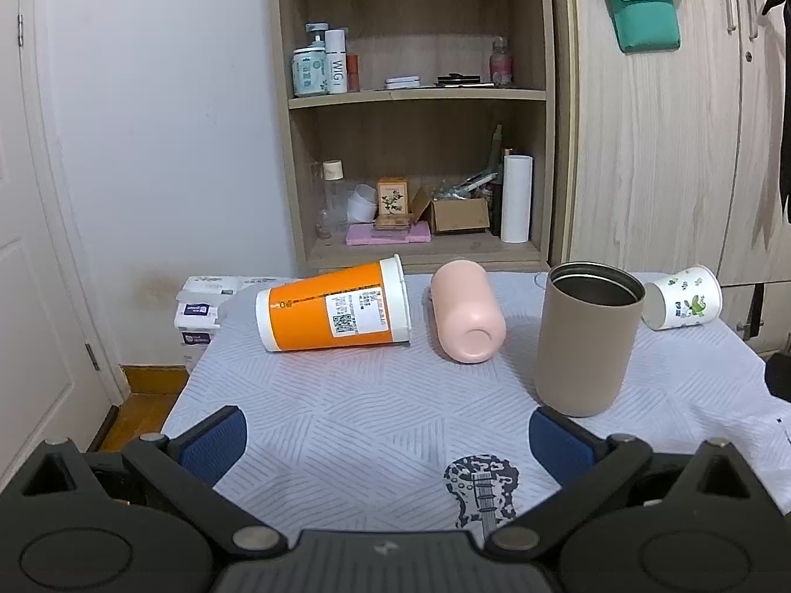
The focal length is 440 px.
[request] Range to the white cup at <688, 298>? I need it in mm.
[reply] 391 mm.
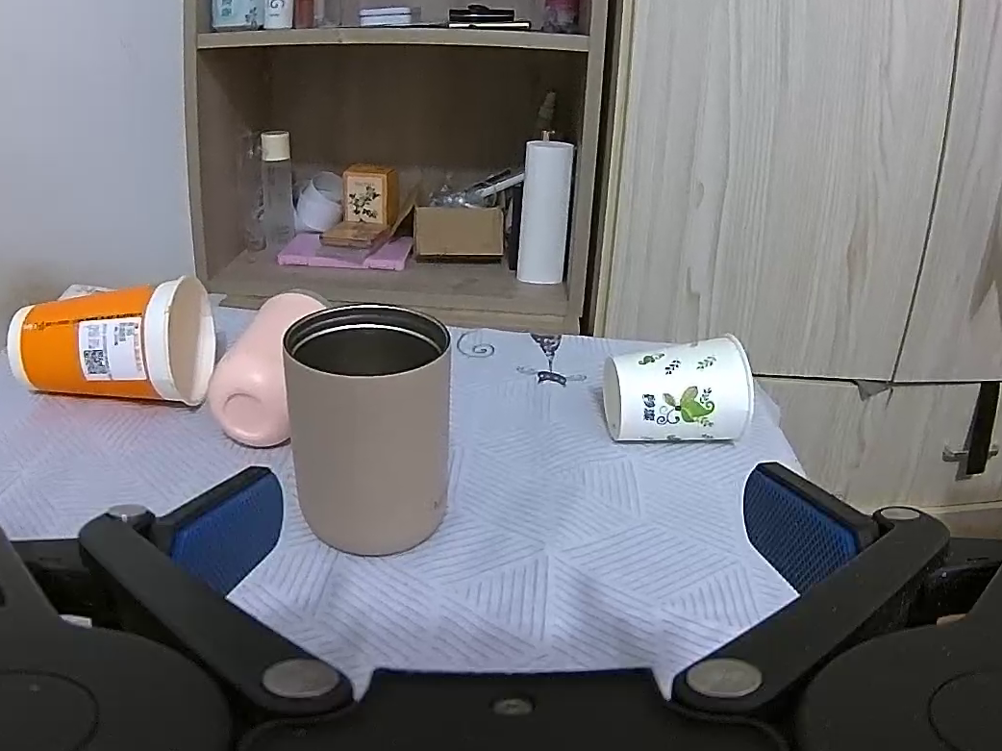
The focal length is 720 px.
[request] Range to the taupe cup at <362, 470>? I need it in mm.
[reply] 304 mm.
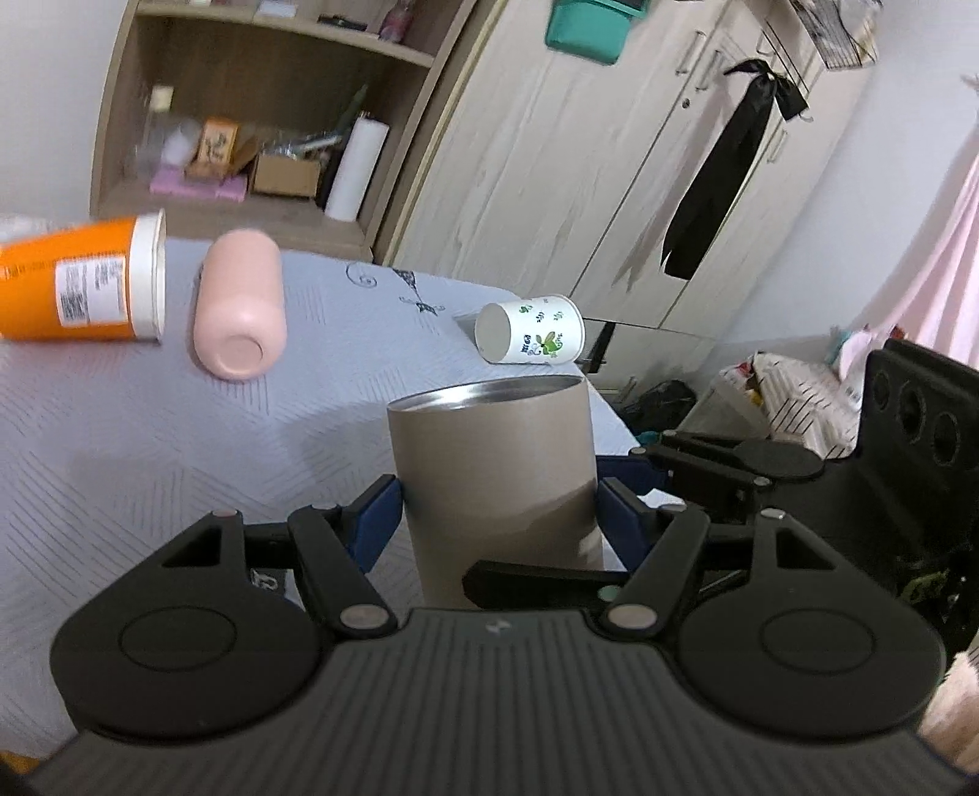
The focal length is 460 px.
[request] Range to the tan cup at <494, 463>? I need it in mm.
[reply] 121 mm.
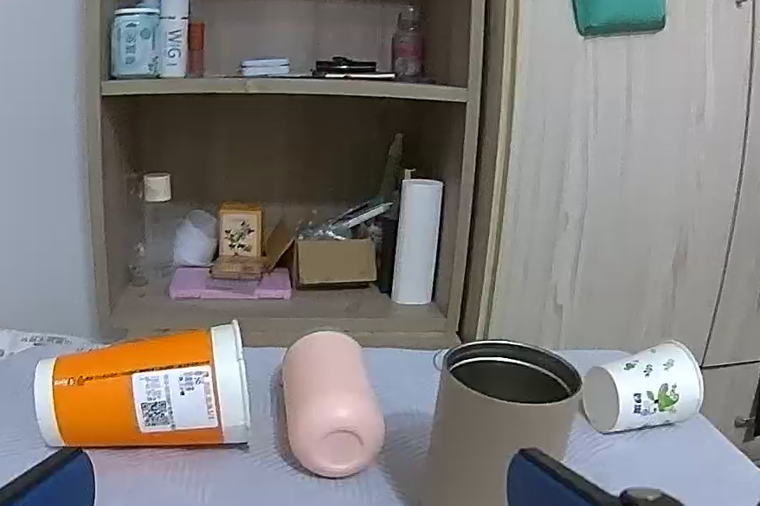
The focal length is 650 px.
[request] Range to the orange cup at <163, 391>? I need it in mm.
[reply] 391 mm.
